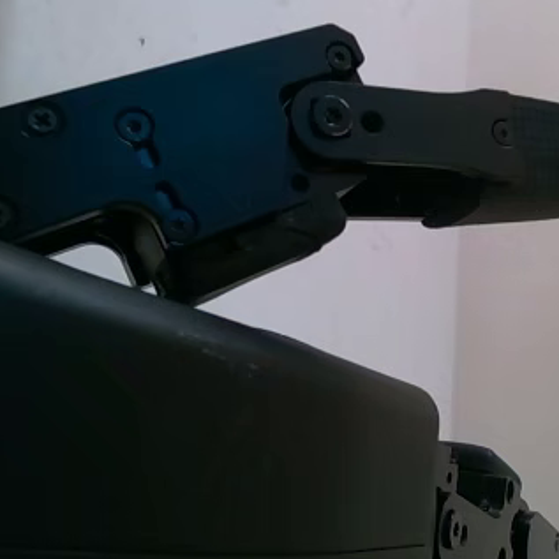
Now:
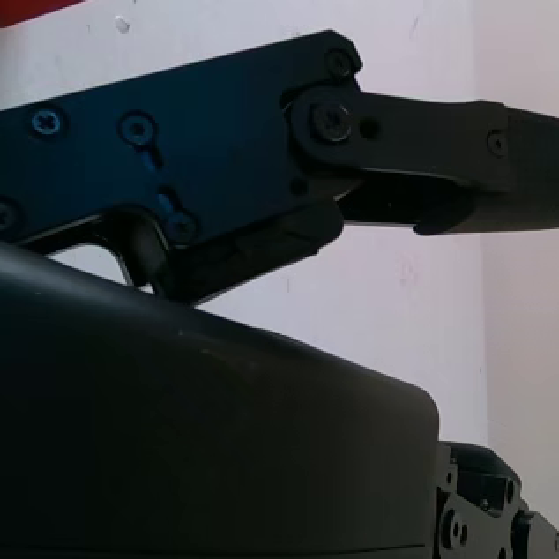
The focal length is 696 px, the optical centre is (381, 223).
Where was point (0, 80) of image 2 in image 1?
out of view
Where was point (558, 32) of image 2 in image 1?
[557, 26]
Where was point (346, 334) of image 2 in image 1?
[313, 287]
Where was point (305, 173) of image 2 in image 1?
on the gripper
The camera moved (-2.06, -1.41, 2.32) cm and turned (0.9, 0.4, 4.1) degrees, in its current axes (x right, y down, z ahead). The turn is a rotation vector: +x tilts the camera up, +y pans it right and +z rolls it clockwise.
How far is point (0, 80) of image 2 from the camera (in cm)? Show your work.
Same point in image 1: out of view, so can't triangulate
Depth ≈ 18.2 cm
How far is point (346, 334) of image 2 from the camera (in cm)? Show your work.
Same point in image 1: (313, 287)
Lens distortion: small
Corrected for the turn = (313, 287) rotated by (-0.9, -0.4, -4.1) degrees = (313, 303)
Disparity in x = 313 - 346 = -33 px
Pixels from centre = 313 - 381 = -68 px
Depth = (focal length * move right - pixels from centre * move ahead) / disparity = (696 * (-2.06) - (-68) * 2.32) / (-33) = (-1433.76 - (-157.76)) / (-33) = -1276 / (-33) = 38.7 cm
